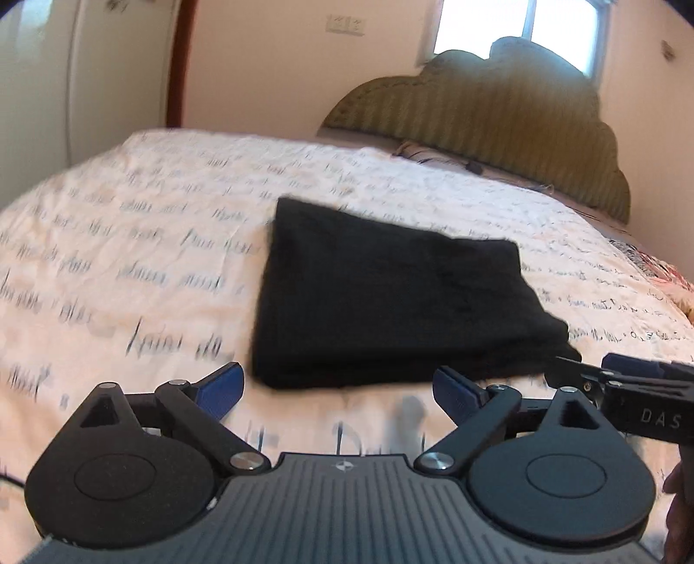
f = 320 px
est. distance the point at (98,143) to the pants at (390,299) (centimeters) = 119
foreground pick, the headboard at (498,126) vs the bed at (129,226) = bed
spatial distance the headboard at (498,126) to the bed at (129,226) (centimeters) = 168
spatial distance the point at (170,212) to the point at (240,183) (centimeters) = 13
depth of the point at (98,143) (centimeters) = 82
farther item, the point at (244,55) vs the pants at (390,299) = point at (244,55)
